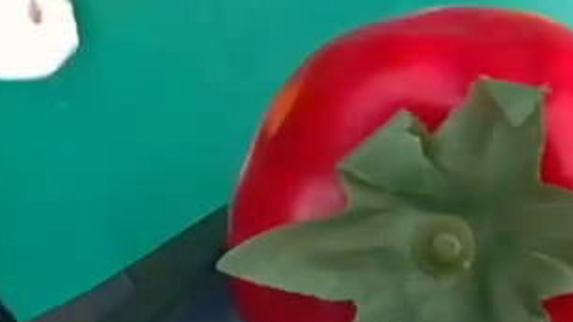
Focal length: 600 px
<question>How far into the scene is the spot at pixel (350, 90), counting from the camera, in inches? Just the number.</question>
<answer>3.2</answer>
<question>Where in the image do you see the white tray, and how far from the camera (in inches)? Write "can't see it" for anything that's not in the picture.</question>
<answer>can't see it</answer>
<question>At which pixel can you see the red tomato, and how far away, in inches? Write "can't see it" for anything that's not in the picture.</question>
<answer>(458, 222), 2.8 inches</answer>
